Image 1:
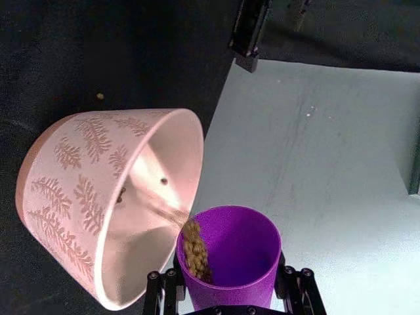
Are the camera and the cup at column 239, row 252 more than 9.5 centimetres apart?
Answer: Yep
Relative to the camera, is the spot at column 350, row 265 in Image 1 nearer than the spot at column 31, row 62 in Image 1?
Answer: Nope
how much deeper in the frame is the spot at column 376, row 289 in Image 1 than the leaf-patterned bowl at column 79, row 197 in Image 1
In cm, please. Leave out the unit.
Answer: 50.8
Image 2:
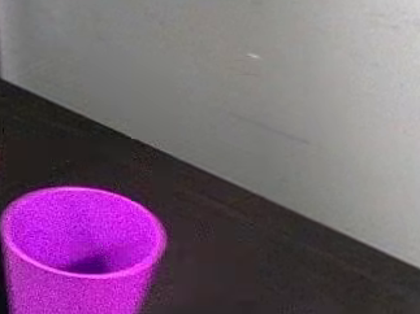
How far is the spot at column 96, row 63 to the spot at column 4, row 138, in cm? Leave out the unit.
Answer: 44.5
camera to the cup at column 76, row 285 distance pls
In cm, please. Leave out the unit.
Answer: 17.7
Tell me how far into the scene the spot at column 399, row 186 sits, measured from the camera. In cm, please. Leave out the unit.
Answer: 69.7
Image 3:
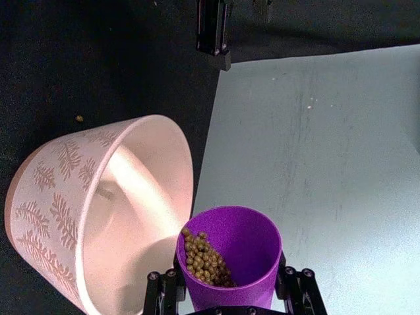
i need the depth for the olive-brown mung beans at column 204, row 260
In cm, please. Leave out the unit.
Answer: 15.7
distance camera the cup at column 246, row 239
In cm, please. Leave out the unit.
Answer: 16.1
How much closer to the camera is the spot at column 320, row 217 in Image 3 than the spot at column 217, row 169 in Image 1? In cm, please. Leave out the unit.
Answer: 10.1
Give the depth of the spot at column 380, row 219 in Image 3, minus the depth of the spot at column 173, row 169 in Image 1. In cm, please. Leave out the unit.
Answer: 40.1
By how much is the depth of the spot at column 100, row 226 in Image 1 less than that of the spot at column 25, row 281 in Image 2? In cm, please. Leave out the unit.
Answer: 7.1
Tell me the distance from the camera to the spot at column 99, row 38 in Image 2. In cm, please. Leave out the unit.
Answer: 84.5
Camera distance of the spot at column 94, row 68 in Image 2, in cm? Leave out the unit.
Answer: 86.5
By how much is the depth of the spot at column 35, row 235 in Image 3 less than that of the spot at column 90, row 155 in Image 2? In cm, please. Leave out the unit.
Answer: 30.9
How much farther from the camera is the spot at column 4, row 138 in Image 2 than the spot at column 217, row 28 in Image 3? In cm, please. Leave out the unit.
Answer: 24.2
